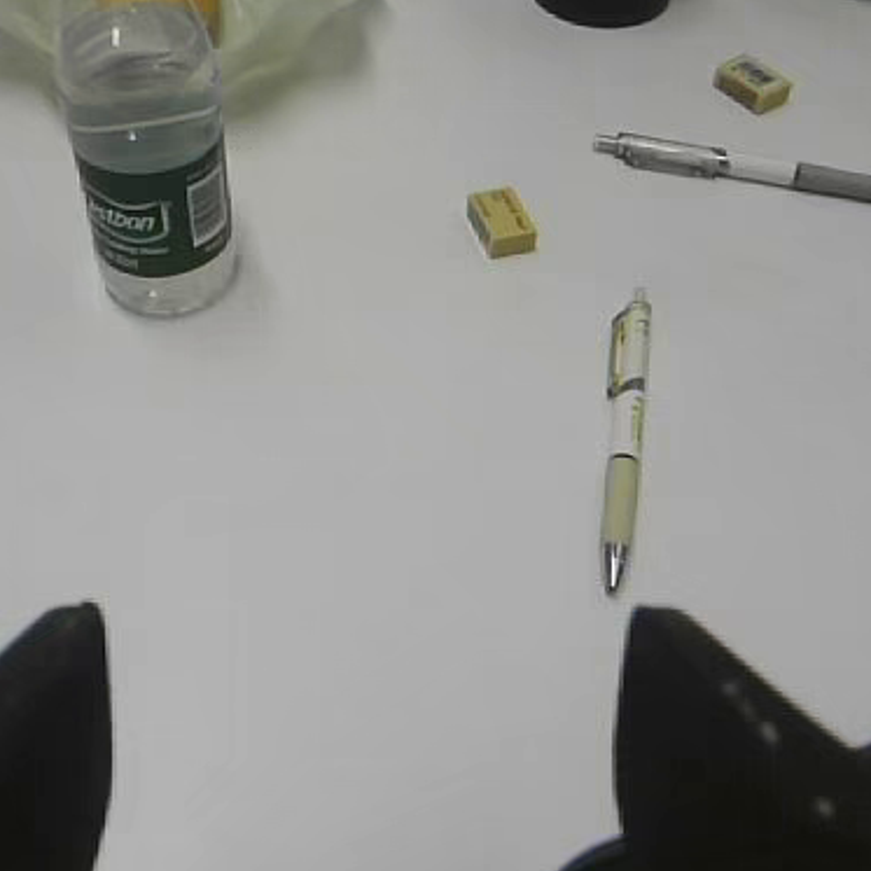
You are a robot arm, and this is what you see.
[request] What is the lateral distance, with direction, from the gripper tips to the bottle (millimetres)? Leave out the unit. Use signs: + is right.
[reply] -73
[request] What advance is still needed to bring the fingertips level with the bottle (millimetres)? Leave out the unit.
[reply] 313
[request] In the wrist-mounted camera's frame, is an up or a down shift needed to point at the bottle?
[reply] up
